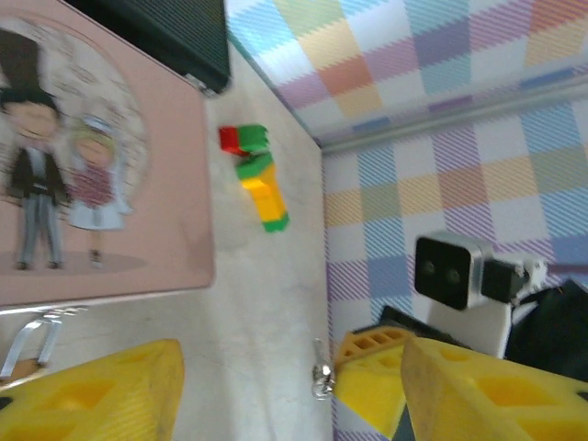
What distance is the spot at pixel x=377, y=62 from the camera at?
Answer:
Roughly 66.1 cm.
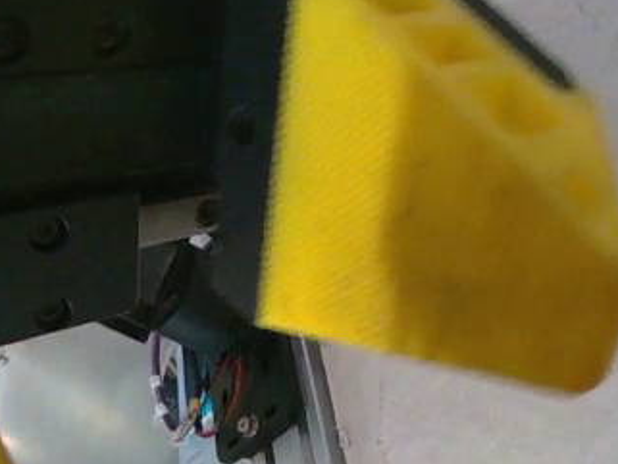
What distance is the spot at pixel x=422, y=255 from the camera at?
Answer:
Roughly 9.6 cm.
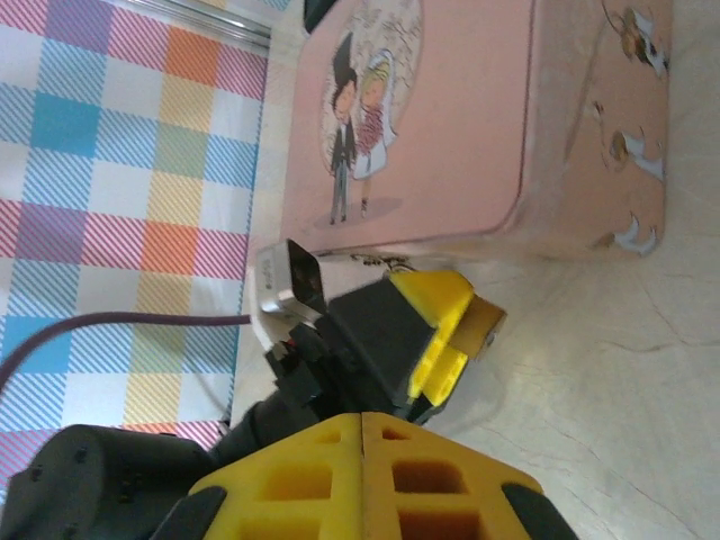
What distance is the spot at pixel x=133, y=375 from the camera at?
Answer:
Roughly 74.5 cm.
